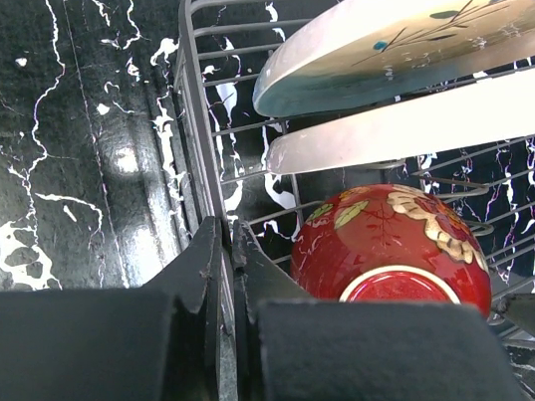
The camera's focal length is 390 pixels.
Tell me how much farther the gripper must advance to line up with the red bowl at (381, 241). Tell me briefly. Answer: Around 2.2 centimetres forward.
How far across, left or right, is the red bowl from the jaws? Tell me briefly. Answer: 7.5 centimetres right, more or less.
